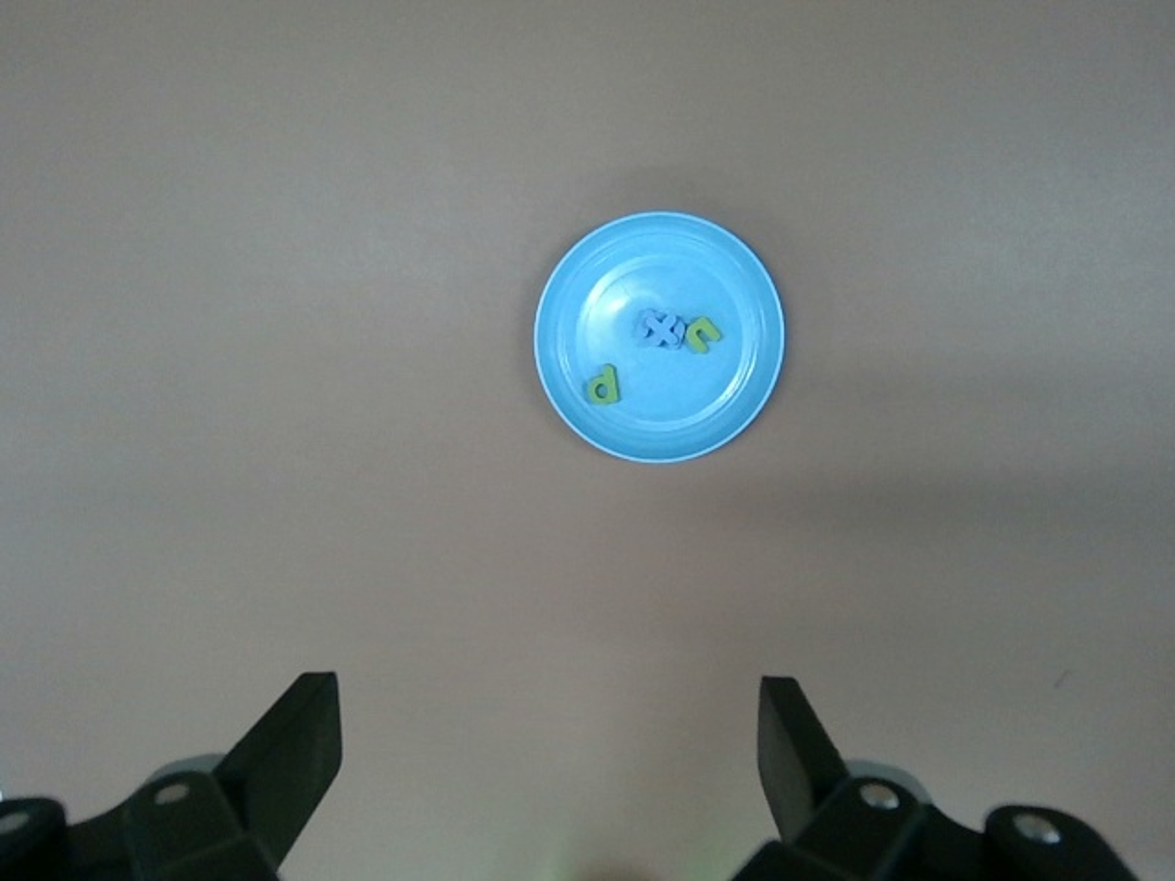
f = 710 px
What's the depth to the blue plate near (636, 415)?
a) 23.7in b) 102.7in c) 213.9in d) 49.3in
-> a) 23.7in
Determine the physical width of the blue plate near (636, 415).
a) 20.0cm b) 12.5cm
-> a) 20.0cm
